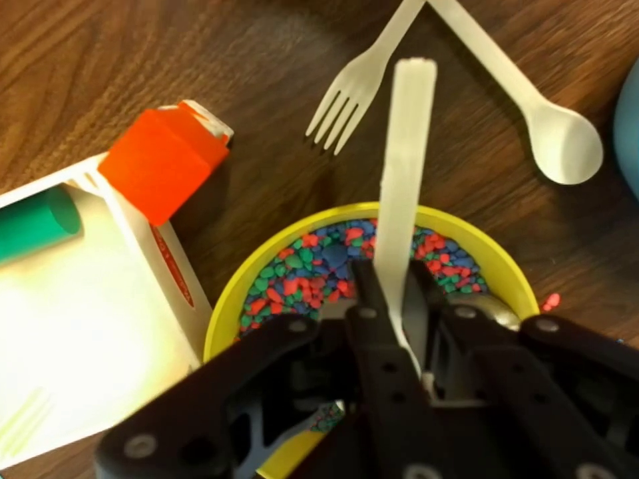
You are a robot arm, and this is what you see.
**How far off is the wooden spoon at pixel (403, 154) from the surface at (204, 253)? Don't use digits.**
Eighteen centimetres.

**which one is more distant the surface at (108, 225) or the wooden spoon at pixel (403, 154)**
The surface at (108, 225).

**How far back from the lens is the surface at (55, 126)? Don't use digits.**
Twenty-seven centimetres.

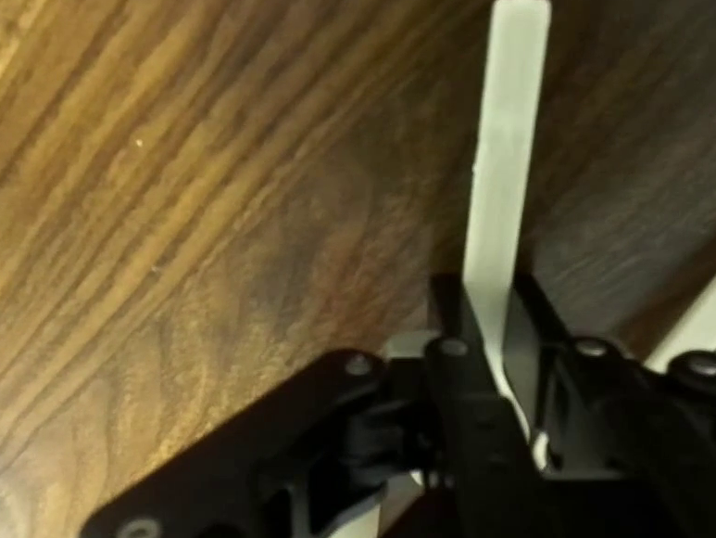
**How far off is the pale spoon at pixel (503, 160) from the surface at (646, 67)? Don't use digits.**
Three centimetres.

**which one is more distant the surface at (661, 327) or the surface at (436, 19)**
The surface at (661, 327).

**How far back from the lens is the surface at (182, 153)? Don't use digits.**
Sixteen centimetres.

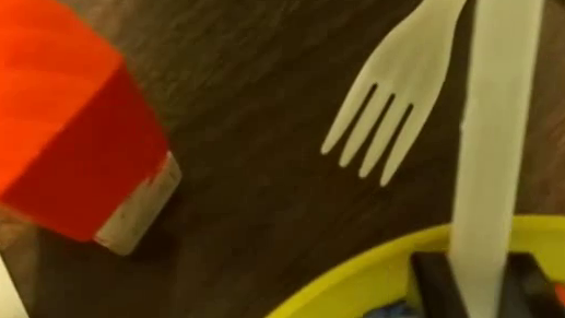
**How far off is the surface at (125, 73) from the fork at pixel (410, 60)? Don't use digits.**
Thirteen centimetres.

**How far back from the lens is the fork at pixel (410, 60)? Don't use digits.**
Twenty-four centimetres.

